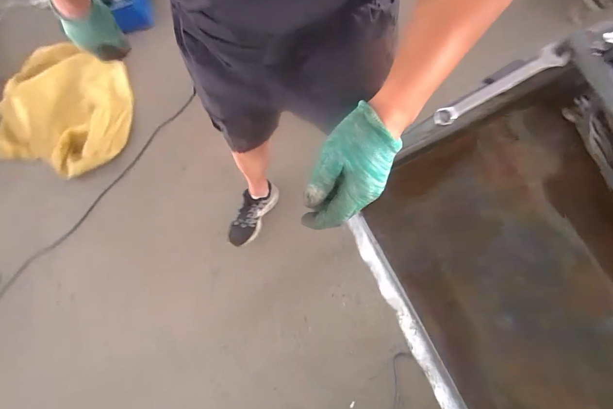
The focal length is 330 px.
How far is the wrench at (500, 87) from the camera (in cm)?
53.2
